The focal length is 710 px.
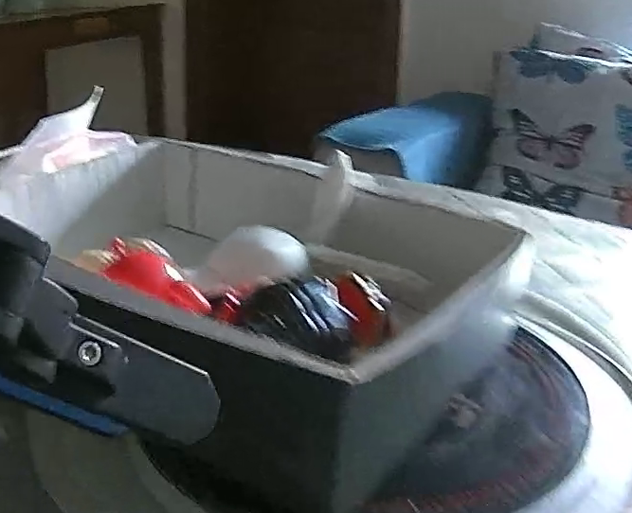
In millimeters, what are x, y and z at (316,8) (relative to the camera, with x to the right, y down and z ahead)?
(5, -908, 2458)

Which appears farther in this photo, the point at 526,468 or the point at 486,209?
the point at 486,209

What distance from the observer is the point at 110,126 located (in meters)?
2.844

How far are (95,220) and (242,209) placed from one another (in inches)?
3.99

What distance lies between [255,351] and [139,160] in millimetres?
286

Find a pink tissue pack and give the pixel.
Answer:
(70,149)

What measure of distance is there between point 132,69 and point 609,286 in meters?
2.517

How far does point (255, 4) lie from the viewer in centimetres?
260.8

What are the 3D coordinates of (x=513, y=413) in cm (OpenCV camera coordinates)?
(9.8, 7.6, 33.4)

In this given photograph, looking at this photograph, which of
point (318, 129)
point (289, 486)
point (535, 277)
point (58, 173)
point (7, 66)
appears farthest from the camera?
point (7, 66)

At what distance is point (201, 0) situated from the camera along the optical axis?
248.8 centimetres

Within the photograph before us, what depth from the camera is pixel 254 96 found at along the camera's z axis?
2.724 meters

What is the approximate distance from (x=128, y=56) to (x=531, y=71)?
1.660 m

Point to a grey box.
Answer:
[440,309]

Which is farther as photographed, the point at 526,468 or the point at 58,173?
the point at 58,173

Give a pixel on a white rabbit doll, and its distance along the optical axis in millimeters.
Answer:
[260, 253], 370 millimeters

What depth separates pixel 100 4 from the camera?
2650 mm

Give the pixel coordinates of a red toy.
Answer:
[151,276]

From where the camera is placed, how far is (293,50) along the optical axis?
256.7 centimetres

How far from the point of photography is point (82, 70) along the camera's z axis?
110.53 inches

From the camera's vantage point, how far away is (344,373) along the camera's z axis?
23.2cm
